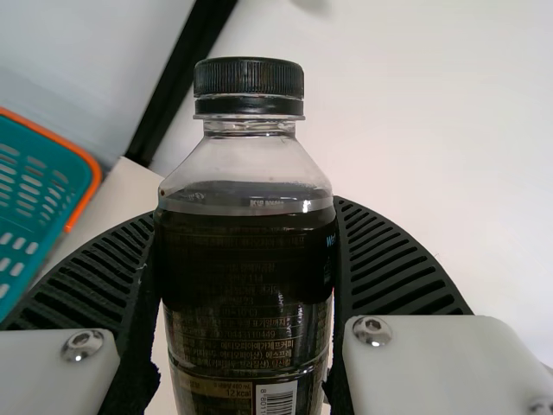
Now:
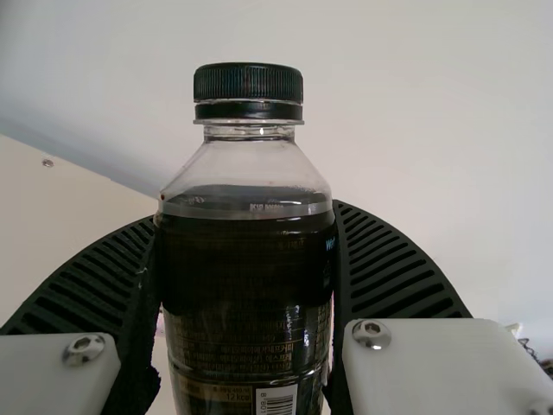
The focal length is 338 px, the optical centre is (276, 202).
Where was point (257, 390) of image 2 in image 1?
moved
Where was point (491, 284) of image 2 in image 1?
out of view
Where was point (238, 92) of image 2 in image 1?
moved
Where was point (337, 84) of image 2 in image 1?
[511, 138]
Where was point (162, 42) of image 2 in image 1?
[328, 103]
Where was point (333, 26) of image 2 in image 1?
[517, 78]
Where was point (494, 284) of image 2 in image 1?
out of view
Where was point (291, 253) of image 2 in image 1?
moved
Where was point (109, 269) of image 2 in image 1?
on the gripper
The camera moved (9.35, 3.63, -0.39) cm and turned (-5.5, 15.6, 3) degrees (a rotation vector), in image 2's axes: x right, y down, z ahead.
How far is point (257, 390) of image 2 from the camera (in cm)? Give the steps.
Same point in image 1: it moved, so can't triangulate
Depth ~ 10.0 cm
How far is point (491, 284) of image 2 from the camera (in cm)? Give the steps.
Same point in image 1: out of view, so can't triangulate
Depth ~ 104.6 cm
